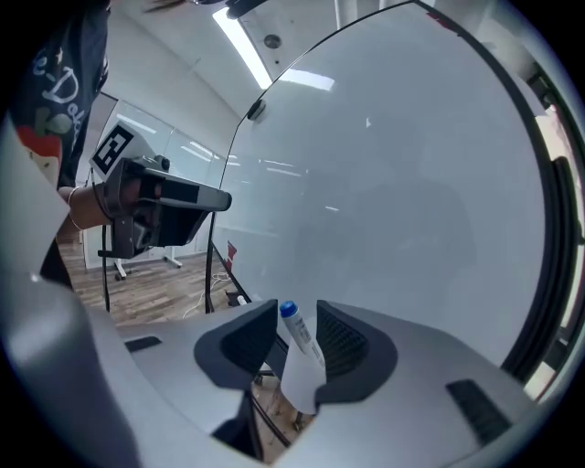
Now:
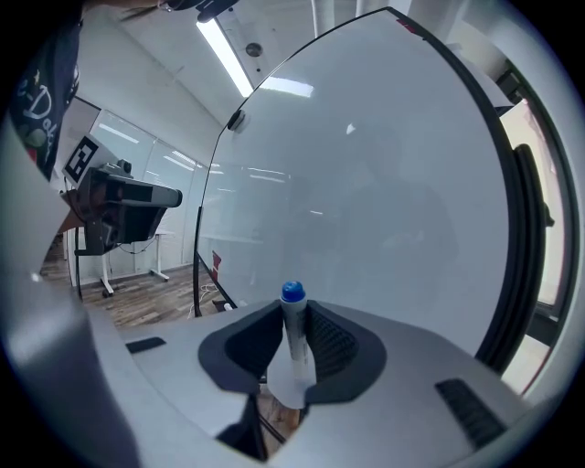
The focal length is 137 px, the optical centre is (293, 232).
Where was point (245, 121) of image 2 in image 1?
[265, 111]
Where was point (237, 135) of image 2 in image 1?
[256, 126]
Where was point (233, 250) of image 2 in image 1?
[247, 242]
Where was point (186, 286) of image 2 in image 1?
[199, 273]
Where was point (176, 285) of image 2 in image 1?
[189, 272]
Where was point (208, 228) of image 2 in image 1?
[224, 219]
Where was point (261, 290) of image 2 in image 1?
[273, 283]
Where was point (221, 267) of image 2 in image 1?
[236, 258]
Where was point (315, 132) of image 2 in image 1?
[337, 125]
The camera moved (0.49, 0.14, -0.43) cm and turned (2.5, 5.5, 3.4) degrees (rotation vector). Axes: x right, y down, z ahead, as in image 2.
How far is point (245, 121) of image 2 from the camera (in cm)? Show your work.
Match in image 1: (265, 111)
Lens distortion: too large to triangulate
Estimated depth ~ 46.6 cm
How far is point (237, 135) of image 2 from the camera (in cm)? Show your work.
Match in image 1: (256, 126)
Lens distortion: too large to triangulate
Estimated depth ~ 50.3 cm
